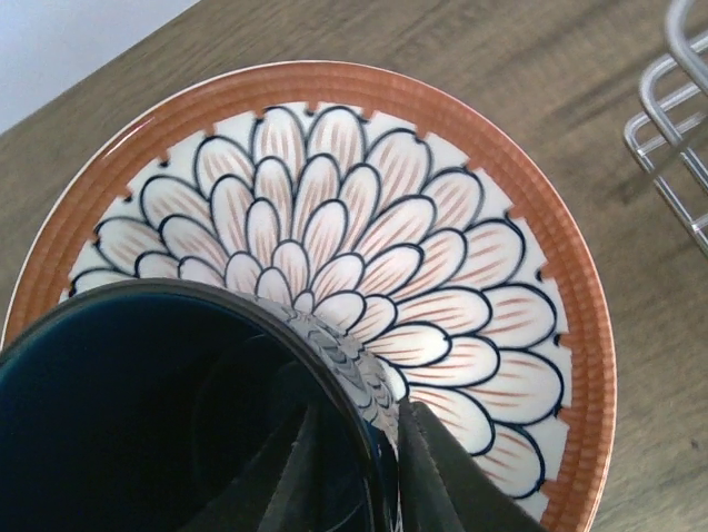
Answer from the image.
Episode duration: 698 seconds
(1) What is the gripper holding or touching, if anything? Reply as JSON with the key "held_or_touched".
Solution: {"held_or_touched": "dark cup"}
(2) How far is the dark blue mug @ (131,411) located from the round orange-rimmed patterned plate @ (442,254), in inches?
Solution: roughly 4.3 inches
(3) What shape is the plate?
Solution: The plate is round.
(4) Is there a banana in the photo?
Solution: No, there isn't.
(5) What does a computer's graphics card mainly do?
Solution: A graphics card mainly produces the images shown on the screen.
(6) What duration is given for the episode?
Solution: The episode duration is given as 698 seconds.
